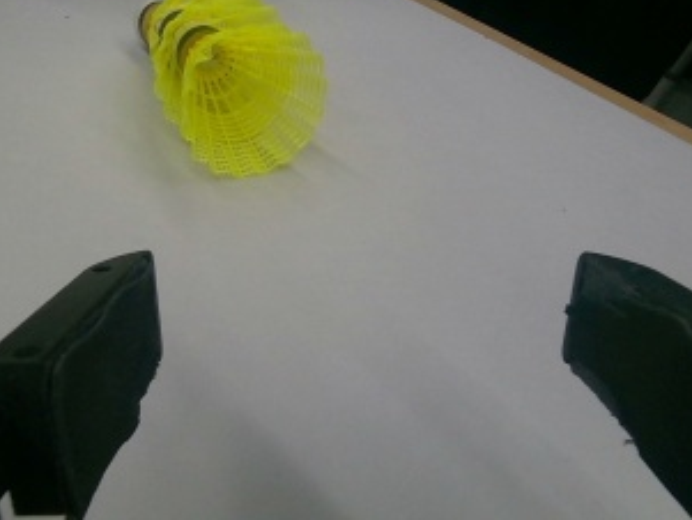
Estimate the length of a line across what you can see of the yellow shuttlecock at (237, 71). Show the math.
Real span ≈ 6.5 cm
Opposite edges: (168, 119), (293, 33)
Span in the image = √((293 - 168)² + (119 - 33)²) = 152 px
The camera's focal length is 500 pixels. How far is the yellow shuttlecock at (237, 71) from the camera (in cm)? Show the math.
Distance from the camera = focal length × real span / span in the image = 500 × 6.5 / 152 = 21.4 cm
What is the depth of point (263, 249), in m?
0.190
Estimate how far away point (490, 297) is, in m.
0.198
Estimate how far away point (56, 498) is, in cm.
6.4
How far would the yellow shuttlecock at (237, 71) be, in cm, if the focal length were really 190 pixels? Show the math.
Distance from the camera = focal length × real span / span in the image = 190 × 6.5 / 152 = 8.1 cm
